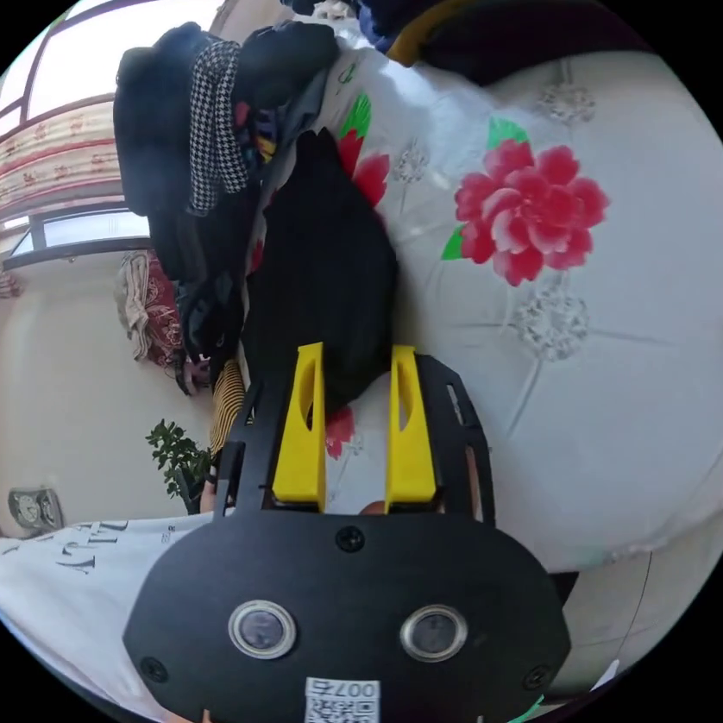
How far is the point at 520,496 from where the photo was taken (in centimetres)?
10.1

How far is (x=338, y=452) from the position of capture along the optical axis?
0.241 metres

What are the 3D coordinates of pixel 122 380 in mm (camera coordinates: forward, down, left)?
(1053, 136, 1494)

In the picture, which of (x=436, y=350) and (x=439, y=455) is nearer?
(x=439, y=455)

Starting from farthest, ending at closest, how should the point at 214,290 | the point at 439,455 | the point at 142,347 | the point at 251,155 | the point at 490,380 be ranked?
the point at 142,347
the point at 214,290
the point at 251,155
the point at 490,380
the point at 439,455

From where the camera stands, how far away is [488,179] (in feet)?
0.331

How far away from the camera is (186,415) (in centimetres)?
121.5

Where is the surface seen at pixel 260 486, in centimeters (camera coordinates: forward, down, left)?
(6.1, 3.6, 2.8)

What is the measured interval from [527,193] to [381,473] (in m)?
0.210

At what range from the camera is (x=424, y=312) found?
0.151 metres

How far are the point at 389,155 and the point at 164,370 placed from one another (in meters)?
1.691

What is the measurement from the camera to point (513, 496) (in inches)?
4.11

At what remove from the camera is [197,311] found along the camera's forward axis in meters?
0.624

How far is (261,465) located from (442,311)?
0.407 feet

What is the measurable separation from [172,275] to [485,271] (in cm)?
76.0

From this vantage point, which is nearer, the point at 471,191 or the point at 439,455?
the point at 439,455

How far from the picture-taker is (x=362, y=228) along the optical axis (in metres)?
0.175

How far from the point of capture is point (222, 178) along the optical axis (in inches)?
12.12

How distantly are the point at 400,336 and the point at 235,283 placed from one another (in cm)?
70.1

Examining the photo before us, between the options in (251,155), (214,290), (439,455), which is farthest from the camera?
(214,290)

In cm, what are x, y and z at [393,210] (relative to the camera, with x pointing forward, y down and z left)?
(16.1, -11.3, -2.6)

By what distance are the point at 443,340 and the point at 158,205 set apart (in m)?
0.506
